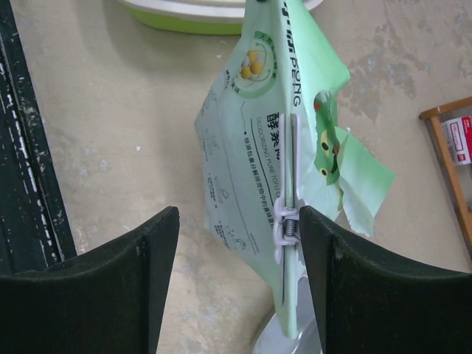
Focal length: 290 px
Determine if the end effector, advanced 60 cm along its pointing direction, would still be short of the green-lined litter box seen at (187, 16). no
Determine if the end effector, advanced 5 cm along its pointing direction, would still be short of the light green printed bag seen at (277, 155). yes
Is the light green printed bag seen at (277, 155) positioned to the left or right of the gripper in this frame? right
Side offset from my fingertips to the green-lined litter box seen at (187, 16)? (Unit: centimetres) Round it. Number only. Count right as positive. -6
